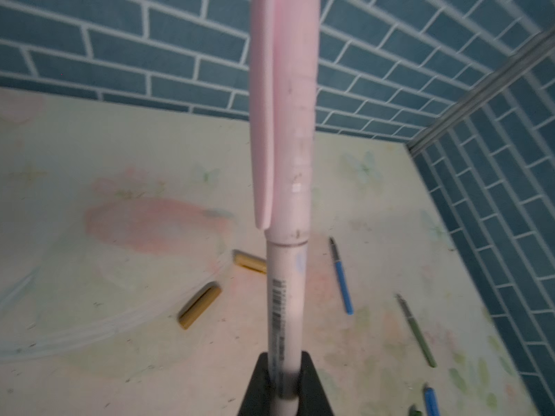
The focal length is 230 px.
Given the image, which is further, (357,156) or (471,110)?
(471,110)

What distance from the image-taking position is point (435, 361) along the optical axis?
38.7 centimetres

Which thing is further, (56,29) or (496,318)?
(496,318)

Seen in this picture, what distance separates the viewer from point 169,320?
0.260 m

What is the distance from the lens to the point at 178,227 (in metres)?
0.311

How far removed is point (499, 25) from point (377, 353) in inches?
22.58

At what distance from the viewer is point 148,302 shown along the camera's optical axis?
26.0cm

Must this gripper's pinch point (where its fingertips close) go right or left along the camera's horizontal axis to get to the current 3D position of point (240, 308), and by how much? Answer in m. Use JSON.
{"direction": "left", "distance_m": 0.049}

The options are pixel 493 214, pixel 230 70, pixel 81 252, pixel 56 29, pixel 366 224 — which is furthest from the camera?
pixel 493 214

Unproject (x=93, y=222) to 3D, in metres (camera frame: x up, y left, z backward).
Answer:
(-0.016, 0.213, -0.275)

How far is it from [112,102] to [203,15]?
178 mm

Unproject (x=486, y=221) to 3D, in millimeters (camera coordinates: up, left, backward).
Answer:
(-33, -529, -578)

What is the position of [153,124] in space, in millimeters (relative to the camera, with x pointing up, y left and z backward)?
(114, 185, -364)

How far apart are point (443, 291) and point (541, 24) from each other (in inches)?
19.99

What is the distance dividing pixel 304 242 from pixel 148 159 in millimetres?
342

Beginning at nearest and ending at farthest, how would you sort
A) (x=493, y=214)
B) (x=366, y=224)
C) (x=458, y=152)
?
1. (x=366, y=224)
2. (x=493, y=214)
3. (x=458, y=152)

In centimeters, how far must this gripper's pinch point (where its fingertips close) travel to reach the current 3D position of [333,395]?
28.0

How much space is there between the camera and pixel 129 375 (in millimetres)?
225

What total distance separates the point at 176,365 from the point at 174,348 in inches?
0.64

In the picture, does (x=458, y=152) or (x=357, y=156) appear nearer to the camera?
(x=357, y=156)

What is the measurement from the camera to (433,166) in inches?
27.13

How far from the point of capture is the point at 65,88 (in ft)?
1.083

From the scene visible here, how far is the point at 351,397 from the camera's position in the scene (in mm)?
302

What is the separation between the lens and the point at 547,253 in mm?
484

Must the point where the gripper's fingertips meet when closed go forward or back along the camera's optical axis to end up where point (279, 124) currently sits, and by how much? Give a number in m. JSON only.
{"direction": "back", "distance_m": 0.036}

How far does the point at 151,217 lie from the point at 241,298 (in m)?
0.151

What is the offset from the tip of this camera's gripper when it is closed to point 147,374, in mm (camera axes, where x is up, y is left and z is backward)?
(-102, 135, -142)
